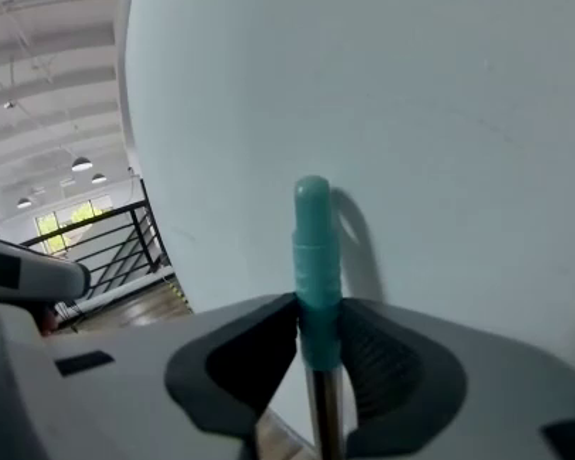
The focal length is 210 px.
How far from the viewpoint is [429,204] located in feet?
0.22

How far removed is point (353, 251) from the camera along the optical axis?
109 millimetres

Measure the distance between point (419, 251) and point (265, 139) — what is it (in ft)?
0.36

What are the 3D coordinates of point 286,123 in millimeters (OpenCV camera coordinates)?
(-2, -59, 111)

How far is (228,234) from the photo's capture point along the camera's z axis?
254 millimetres

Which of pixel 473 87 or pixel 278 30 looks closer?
pixel 473 87

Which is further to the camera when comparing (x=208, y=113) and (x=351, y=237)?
(x=208, y=113)

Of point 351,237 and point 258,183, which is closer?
point 351,237

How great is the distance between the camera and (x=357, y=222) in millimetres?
99

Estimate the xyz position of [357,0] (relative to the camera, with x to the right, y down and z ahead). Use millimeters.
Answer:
(25, -90, 52)

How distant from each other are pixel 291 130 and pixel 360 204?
5.7 centimetres

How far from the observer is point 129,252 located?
3436 mm

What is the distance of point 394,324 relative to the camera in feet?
0.24

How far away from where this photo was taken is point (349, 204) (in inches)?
3.88

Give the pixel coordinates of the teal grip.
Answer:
[315,248]

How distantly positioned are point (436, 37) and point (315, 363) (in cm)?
15.8

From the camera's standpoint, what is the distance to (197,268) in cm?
55.5

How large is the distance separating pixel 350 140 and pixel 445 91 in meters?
0.04
